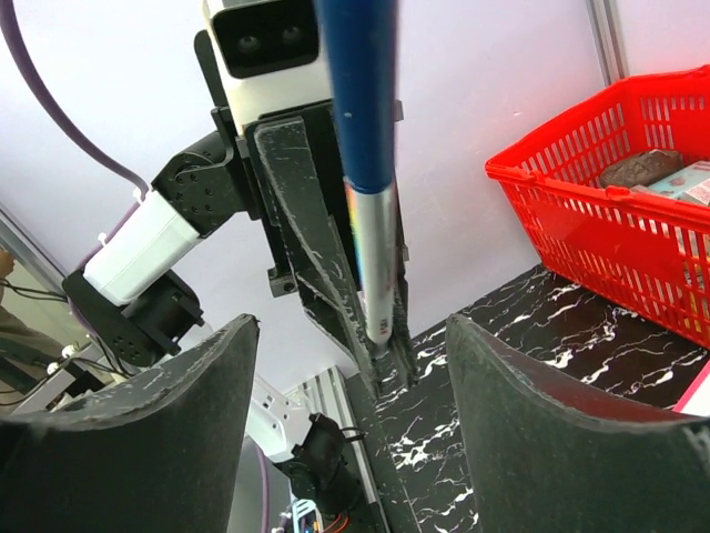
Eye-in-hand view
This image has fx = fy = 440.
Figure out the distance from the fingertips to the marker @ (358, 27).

Estimated at 10.4cm.

